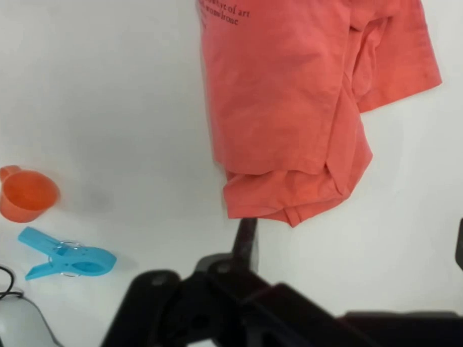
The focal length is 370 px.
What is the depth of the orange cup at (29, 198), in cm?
45.7
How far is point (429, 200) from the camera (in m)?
0.513
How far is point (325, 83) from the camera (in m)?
0.407
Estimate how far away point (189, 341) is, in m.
0.115
